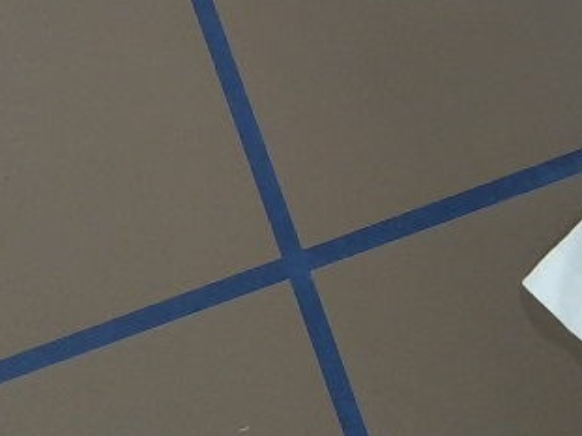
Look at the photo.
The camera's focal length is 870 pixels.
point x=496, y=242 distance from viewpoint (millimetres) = 387
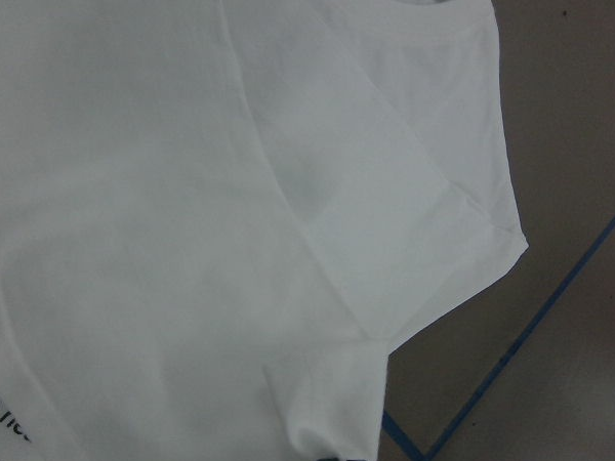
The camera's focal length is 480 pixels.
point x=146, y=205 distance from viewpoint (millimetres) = 244
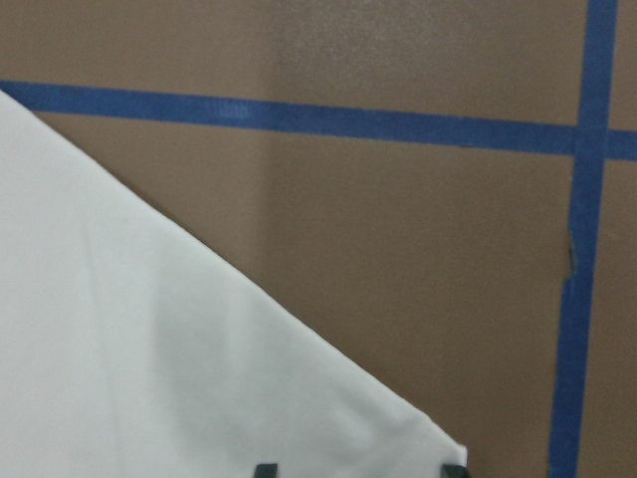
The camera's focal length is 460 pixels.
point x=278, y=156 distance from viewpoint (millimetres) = 158
